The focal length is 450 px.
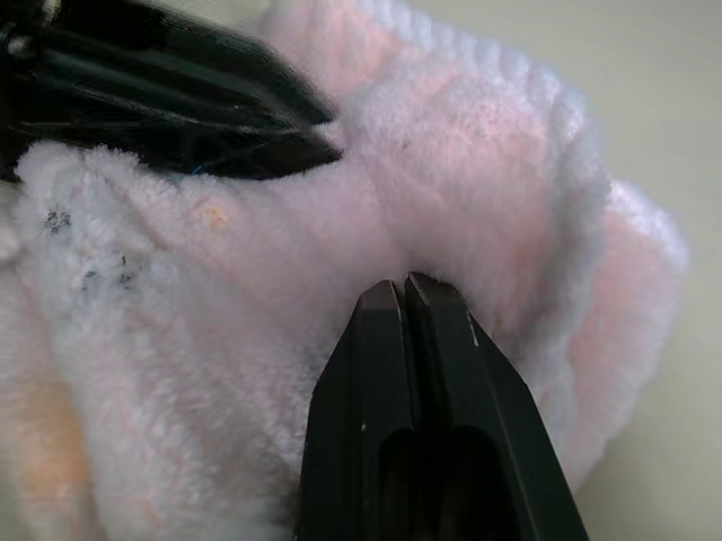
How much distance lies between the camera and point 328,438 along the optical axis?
0.192 ft

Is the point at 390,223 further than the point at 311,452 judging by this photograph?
Yes

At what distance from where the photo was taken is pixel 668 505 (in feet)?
0.262

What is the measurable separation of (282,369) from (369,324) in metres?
0.020

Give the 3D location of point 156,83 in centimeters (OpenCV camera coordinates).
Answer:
(-4.1, -3.8, 9.1)

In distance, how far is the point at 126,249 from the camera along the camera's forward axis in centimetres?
8.2

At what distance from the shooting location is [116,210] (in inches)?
3.40

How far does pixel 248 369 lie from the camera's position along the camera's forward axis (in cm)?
7.7

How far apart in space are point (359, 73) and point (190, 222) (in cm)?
5.6

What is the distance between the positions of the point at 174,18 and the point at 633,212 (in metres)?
0.099

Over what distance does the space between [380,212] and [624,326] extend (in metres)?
0.050

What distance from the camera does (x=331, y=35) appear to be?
0.381 ft

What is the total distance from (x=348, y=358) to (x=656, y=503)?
0.064 meters

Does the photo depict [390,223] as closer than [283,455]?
No

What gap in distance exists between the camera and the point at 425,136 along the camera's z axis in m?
0.093

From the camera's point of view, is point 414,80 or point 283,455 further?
point 414,80

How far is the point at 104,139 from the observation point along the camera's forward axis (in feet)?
0.299

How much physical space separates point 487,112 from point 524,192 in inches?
0.72

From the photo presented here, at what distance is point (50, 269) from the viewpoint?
7.8 cm

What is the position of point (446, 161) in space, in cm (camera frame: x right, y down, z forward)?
(1.8, -2.2, 8.9)

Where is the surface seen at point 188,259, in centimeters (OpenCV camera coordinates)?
(-3.3, -0.2, 8.8)
